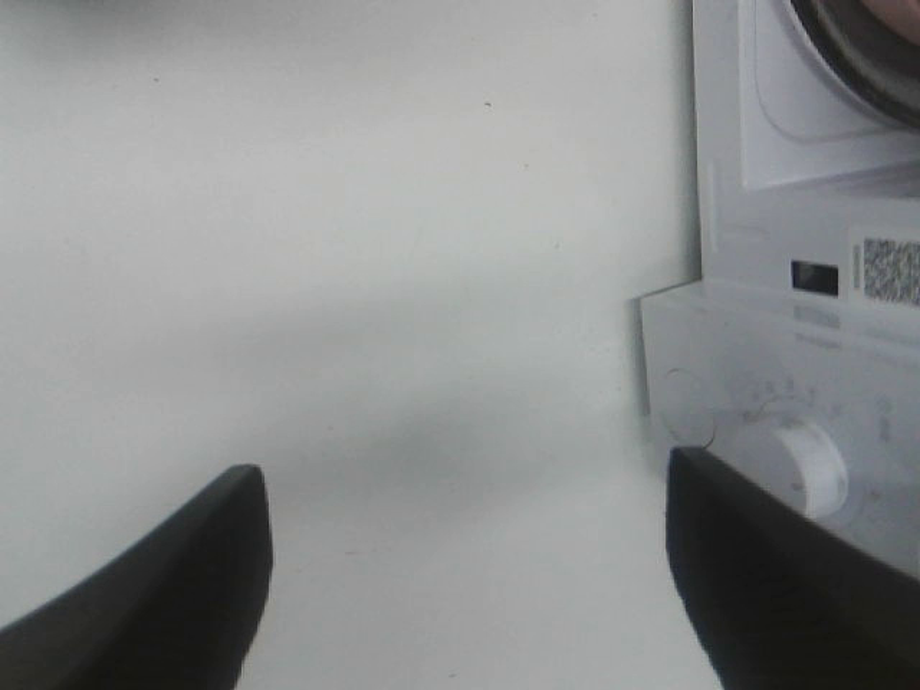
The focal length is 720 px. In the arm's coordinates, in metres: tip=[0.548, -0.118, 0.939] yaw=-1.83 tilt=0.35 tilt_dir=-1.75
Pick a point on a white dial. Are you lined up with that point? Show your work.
White dial: pixel (804, 466)
Spot straight below the gripper: (287, 246)
Gap right in the picture ~ 0.144 m
Gap up in the picture ~ -0.053 m
Picture right, in the arm's axes = (cos(yaw), sin(yaw)) = (cos(-1.83), sin(-1.83)) = (-0.256, -0.967)
Picture up, in the arm's axes = (-sin(yaw), cos(yaw)) = (0.967, -0.256)
Move = gap right * picture right + gap up * picture up = 0.144 * (-0.256, -0.967) + (-0.053) * (0.967, -0.256) = (-0.088, -0.126) m
New position = tip + move = (0.548, -0.118) + (-0.088, -0.126) = (0.460, -0.244) m
Length of the move = sqrt((-0.088)**2 + (-0.126)**2) = 0.154 m
Lined up (within 0.02 m)? 0.154 >= 0.02, so no
